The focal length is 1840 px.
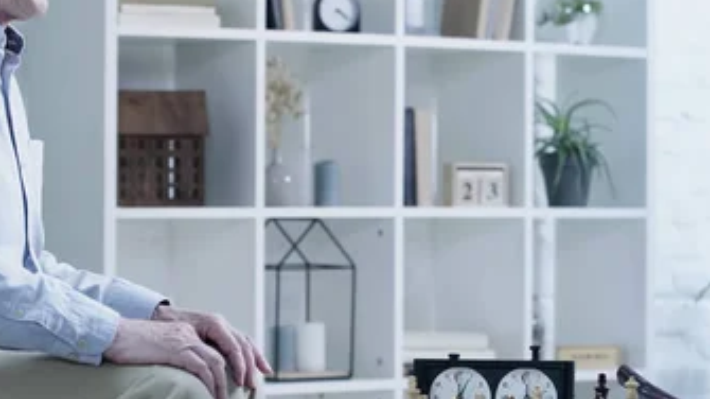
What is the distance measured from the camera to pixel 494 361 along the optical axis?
8.24 feet

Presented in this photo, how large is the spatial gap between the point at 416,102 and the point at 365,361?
0.74 m

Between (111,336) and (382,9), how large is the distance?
6.93 ft

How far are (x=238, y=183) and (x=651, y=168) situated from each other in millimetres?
1088

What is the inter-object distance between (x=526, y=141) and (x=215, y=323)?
197 centimetres

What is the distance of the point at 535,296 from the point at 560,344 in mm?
157

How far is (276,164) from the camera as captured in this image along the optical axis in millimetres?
4271

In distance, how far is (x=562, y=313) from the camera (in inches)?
191

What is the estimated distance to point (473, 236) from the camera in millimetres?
4626

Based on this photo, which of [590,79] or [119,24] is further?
[590,79]

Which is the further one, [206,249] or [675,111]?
[675,111]

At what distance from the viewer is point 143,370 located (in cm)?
237

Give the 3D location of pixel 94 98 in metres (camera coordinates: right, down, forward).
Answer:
(-0.56, -0.22, 4.01)

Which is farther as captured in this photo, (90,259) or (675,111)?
(675,111)

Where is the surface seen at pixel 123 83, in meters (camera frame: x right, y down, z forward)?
(-0.54, -0.27, 4.37)

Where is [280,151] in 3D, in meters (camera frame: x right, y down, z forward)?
(-0.18, -0.12, 4.47)

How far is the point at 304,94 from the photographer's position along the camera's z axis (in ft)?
14.9

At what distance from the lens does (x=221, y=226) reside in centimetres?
427

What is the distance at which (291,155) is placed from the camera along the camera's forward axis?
432 centimetres

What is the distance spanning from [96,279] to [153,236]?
5.30 ft

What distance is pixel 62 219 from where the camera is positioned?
13.5 ft
